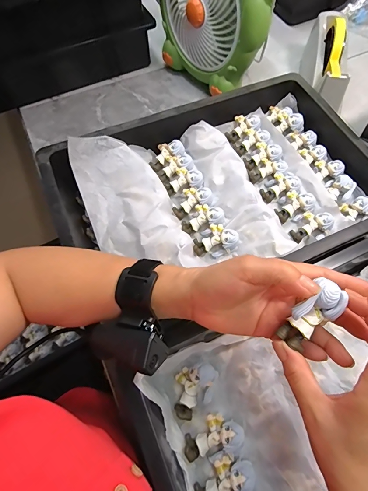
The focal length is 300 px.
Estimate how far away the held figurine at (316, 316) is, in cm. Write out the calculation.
Opposite edges: (337, 284), (290, 348)
Real size ≈ 6.3 cm
Size in the image = √((337 − 290)² + (348 − 284)²) = 79 px
Depth = focal length × real size / size in the image = 300 × 6.3 / 79 = 23.9 cm
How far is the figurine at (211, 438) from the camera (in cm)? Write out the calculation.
Opposite edges: (186, 437), (244, 437)
Real size ≈ 6.2 cm
Size in the image = 244 − 186 = 58 px
Depth = focal length × real size / size in the image = 300 × 6.2 / 58 = 32.1 cm
